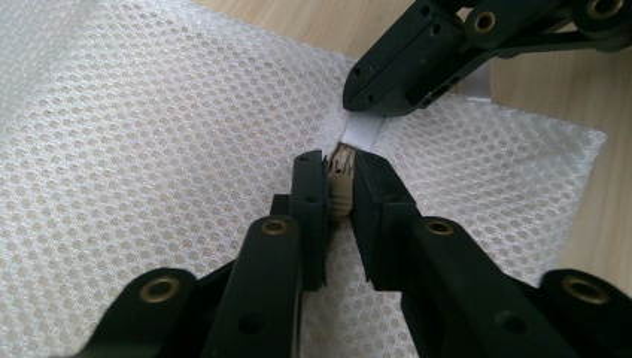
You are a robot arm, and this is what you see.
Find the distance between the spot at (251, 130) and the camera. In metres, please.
Approximately 0.119m.
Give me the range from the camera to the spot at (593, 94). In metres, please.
0.140m from the camera.
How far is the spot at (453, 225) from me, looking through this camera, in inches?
Roughly 2.8in.
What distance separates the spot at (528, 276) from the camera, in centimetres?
I'd say 10.5cm.
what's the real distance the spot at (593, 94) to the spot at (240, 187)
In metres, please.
Just about 0.155m.
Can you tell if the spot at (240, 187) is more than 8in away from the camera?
No.
